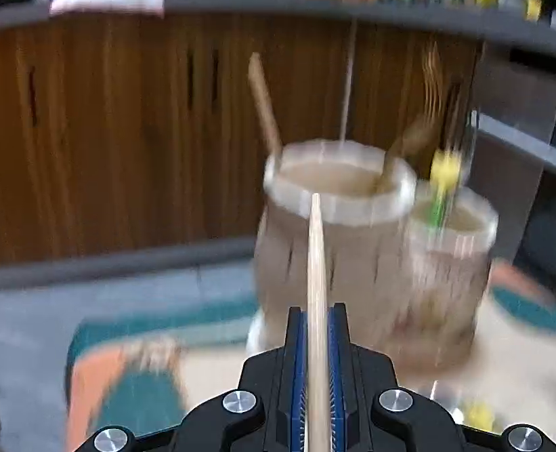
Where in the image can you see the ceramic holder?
[333, 272]

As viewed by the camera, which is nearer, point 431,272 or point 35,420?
point 431,272

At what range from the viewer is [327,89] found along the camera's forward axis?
1101 millimetres

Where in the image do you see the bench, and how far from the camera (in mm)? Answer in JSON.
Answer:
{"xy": [536, 381], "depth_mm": 273}

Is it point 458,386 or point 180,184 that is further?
point 180,184

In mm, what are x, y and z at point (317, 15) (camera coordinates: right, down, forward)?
(94, -544, 981)

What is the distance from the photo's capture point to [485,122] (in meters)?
0.60

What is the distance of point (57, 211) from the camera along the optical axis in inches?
39.99

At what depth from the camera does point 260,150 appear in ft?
3.70

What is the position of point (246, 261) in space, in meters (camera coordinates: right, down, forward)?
(-0.100, 0.112, 1.306)

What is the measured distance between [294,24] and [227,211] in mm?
546

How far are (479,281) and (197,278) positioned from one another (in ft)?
3.42

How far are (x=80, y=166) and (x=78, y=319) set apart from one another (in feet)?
1.32

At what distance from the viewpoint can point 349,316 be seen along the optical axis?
22.0cm

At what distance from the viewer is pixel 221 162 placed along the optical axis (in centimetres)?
111.0

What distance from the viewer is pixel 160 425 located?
242 millimetres

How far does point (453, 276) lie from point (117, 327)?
0.26 m

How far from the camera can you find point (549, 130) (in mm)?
522

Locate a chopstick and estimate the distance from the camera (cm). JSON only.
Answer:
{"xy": [317, 313], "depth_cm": 12.6}
